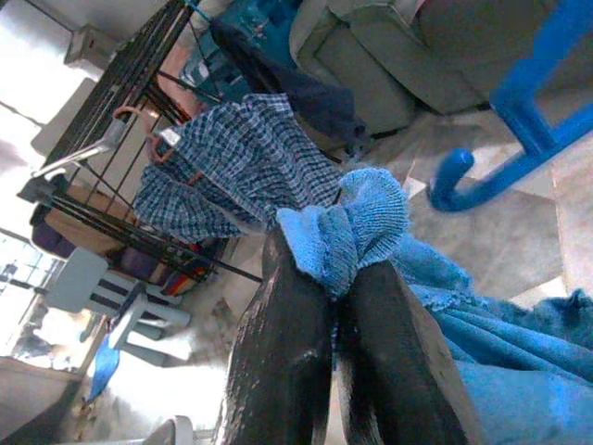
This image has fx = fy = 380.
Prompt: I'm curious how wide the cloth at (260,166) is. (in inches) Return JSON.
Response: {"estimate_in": 10.3}

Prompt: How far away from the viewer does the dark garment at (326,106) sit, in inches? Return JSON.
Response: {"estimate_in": 30.5}

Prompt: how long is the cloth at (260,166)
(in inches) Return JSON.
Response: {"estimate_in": 15.7}

